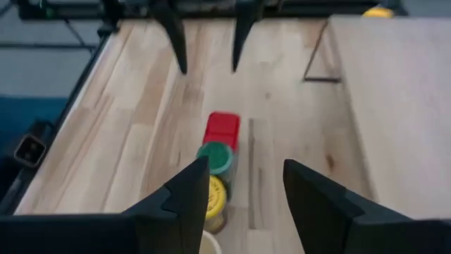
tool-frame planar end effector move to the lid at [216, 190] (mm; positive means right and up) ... [-22, -95]
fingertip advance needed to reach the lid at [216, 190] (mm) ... 113
